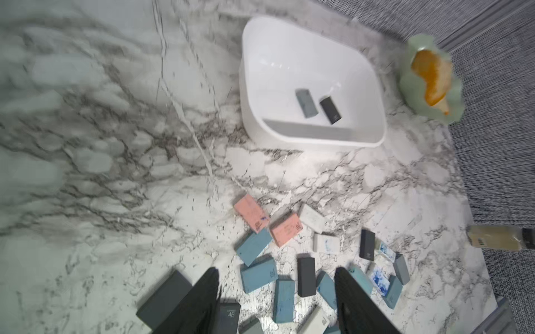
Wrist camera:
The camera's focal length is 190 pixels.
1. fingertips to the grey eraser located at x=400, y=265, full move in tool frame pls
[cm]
Right 23.2 cm / down 21.4 cm / forward 17.0 cm
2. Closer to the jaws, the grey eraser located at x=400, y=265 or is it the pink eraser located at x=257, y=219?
The pink eraser
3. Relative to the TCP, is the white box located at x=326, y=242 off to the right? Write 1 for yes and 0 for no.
1
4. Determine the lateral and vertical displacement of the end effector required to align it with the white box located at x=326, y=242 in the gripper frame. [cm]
Right 7.9 cm / down 13.2 cm
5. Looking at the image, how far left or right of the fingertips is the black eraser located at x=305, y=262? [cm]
Right 4.4 cm
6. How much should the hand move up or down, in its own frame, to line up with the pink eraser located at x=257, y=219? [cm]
Down 7.3 cm
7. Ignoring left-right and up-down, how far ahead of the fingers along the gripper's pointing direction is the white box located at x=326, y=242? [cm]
14.4 cm
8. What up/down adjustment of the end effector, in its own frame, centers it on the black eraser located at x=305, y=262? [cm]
Down 13.8 cm
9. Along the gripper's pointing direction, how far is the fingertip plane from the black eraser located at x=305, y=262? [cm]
11.6 cm
